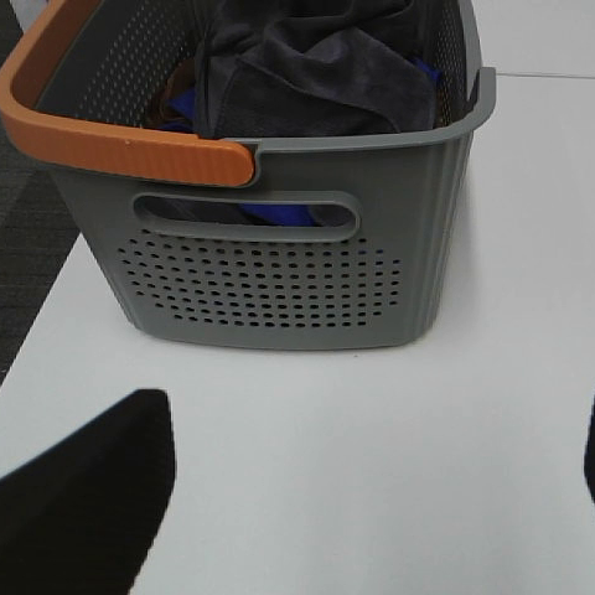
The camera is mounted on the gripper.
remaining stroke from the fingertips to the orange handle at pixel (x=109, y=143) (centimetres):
18.9
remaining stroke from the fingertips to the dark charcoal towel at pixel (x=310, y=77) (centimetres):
42.9
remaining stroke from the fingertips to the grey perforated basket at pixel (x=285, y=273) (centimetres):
23.8
